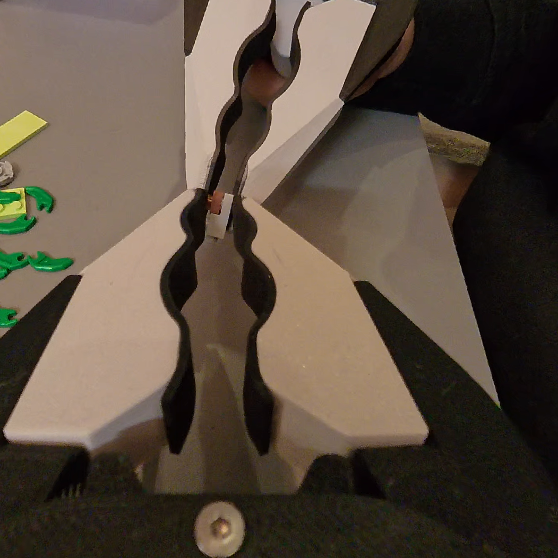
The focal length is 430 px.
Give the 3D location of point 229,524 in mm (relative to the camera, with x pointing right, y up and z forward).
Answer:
(-7, -29, 55)

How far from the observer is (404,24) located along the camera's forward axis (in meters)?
0.159

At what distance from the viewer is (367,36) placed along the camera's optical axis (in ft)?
0.518

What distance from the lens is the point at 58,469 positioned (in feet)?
0.193

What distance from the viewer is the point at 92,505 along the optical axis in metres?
0.053

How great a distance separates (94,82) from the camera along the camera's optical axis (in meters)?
0.245

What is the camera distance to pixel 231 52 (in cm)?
15.6

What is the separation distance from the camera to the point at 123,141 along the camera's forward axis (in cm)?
22.8

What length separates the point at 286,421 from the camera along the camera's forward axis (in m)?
0.073

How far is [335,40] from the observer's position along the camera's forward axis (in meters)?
0.157
